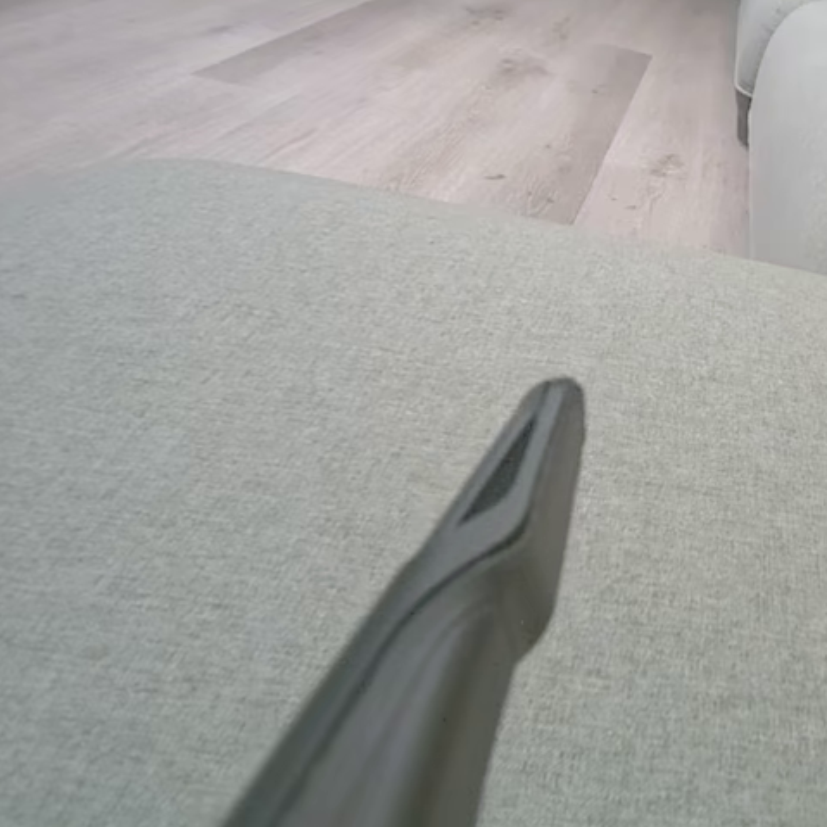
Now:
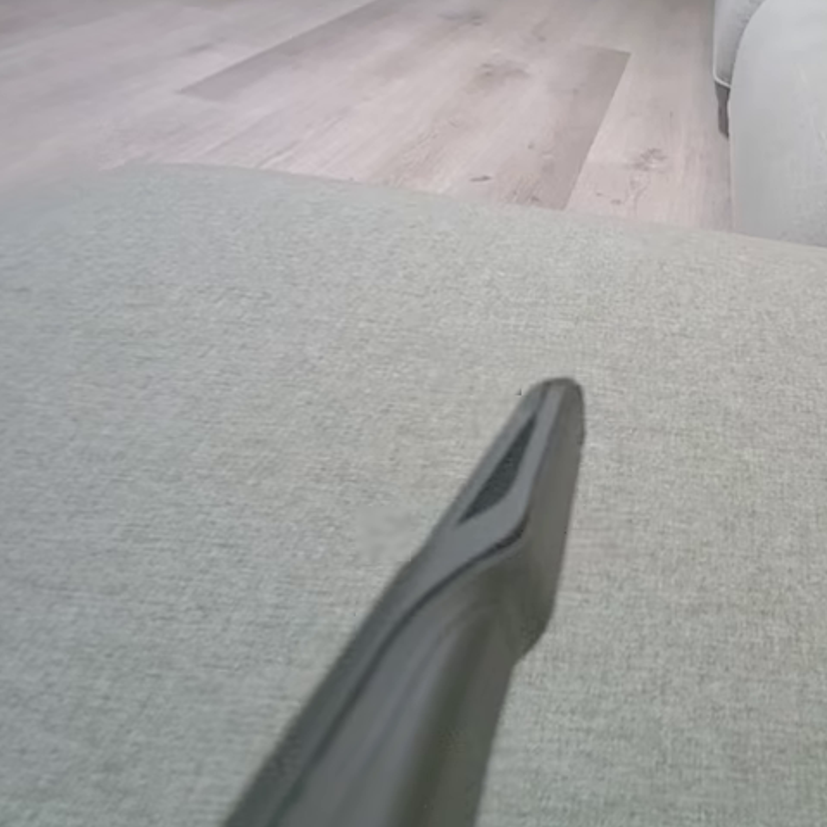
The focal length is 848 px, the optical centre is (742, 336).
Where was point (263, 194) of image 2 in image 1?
[277, 199]
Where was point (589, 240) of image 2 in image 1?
[614, 266]
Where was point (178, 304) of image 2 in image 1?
[182, 320]
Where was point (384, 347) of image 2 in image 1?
[397, 380]
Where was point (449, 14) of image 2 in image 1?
[472, 7]
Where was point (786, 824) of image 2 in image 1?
out of view
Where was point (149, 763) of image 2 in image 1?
out of view
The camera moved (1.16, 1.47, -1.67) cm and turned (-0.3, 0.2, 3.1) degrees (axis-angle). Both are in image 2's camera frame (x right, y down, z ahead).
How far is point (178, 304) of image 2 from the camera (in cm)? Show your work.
In image 1: (182, 320)
Lens distortion: small
Corrected for the turn = (182, 320) rotated by (0.3, -0.2, -3.1) degrees = (178, 346)
Parallax in y = 346 - 304 = 42 px
Pixels from centre = 346 - 336 = 10 px
Depth = (focal length * move down - pixels from centre * move ahead) / parallax = (848 * 1.47 - 10 * (-1.67)) / 42 = (1246.56 - (-16.7)) / 42 = 1263.26 / 42 = 30.1 cm
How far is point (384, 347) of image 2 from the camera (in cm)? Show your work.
In image 1: (397, 380)
Lens distortion: small
Corrected for the turn = (397, 380) rotated by (0.3, -0.2, -3.1) degrees = (396, 394)
Parallax in y = 394 - 347 = 47 px
Pixels from centre = 394 - 336 = 58 px
Depth = (focal length * move down - pixels from centre * move ahead) / parallax = (848 * 1.47 - 58 * (-1.67)) / 47 = (1246.56 - (-96.86)) / 47 = 1343.42 / 47 = 28.6 cm
